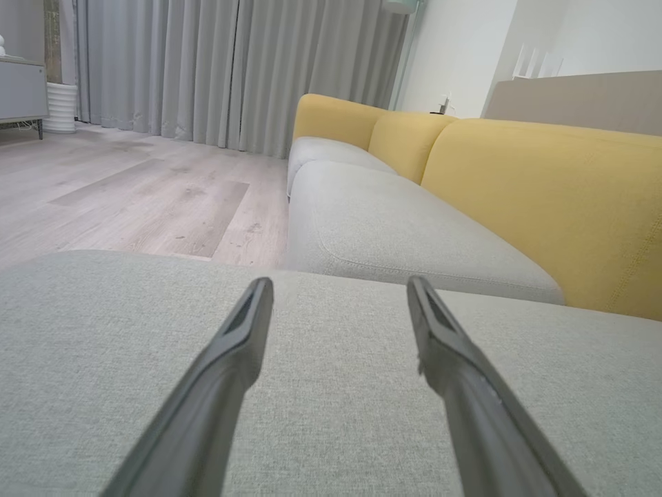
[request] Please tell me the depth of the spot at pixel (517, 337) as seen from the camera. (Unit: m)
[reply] About 0.363 m.
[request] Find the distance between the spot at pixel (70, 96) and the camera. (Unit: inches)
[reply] About 99.7 in.
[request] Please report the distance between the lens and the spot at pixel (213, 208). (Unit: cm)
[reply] About 172.0 cm.
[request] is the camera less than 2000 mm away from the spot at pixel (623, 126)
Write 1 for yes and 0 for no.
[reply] 1
